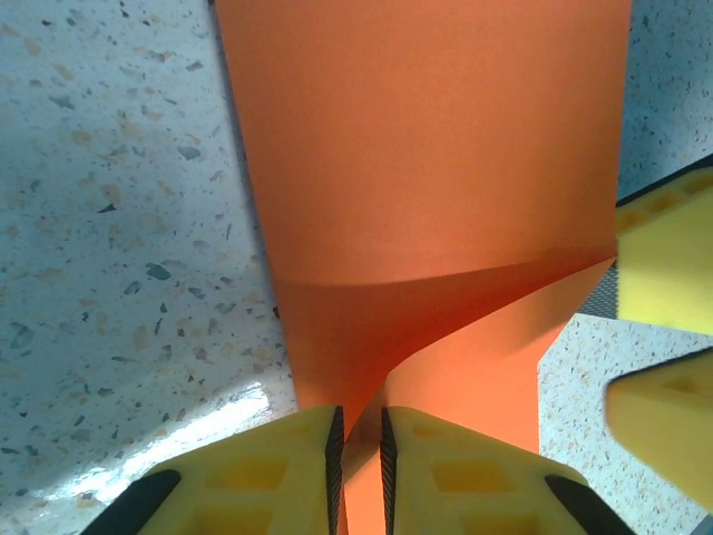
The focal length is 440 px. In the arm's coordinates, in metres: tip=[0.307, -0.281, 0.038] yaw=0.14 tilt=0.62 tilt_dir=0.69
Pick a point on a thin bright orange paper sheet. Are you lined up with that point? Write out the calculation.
Thin bright orange paper sheet: at (431, 142)
Spot straight below the gripper: (315, 384)
Gap right in the image ≈ 0.027 m
Gap up in the image ≈ 0.061 m
Image right, in the arm's axes = (cos(yaw), sin(yaw)) = (cos(0.14), sin(0.14)) = (0.990, 0.140)
Image up, in the arm's axes = (-sin(yaw), cos(yaw)) = (-0.140, 0.990)
Move = gap right * image right + gap up * image up = 0.027 * (0.990, 0.140) + 0.061 * (-0.140, 0.990) = (0.018, 0.064) m
Goal = tip + move = (0.307, -0.281) + (0.018, 0.064) = (0.325, -0.217) m
Length of the move = sqrt(0.018^2 + 0.064^2) = 0.066 m
Lined up (within 0.02 m)? 0.066 >= 0.02, so no
